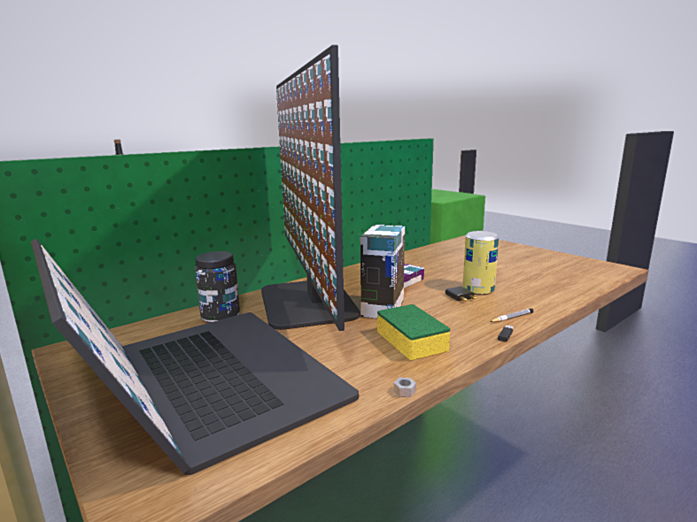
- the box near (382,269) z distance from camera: 80 centimetres
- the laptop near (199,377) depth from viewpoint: 63 centimetres
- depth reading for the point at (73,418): 56 centimetres
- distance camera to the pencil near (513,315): 82 centimetres
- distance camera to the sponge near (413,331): 69 centimetres
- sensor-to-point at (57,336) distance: 92 centimetres
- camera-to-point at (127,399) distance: 41 centimetres
